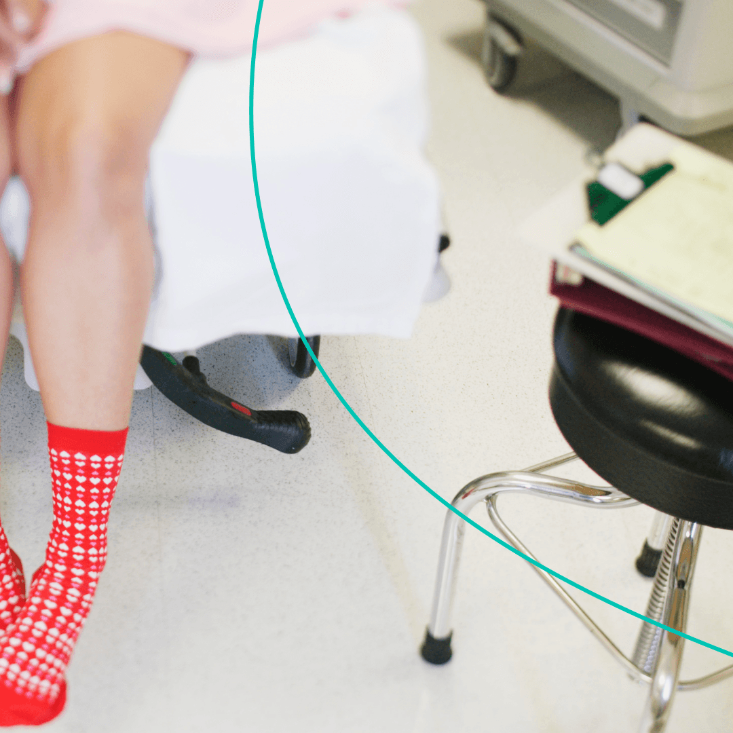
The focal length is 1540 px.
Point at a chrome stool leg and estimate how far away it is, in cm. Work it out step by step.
Pixel: (488, 492)
Opposite edges: (420, 653), (574, 455)
Apparent span = √((574 − 420)² + (653 − 455)²) = 251 px
Physical span ≈ 25.0 cm
Distance from the camera = focal length × physical span ÷ apparent span = 1540 × 25.0 ÷ 251 = 153.4 cm
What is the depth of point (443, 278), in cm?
135.6
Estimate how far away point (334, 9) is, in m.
1.228
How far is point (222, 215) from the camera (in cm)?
133.0
